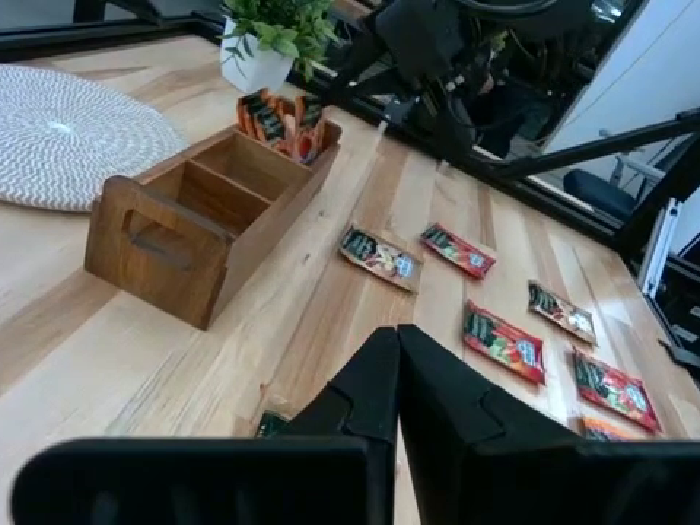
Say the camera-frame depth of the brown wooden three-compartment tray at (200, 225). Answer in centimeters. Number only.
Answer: 23.8
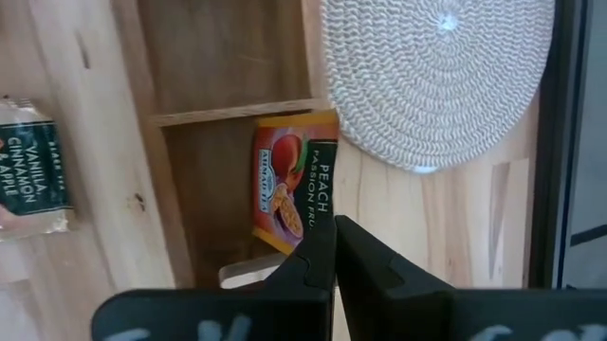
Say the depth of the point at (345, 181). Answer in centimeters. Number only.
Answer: 20.7
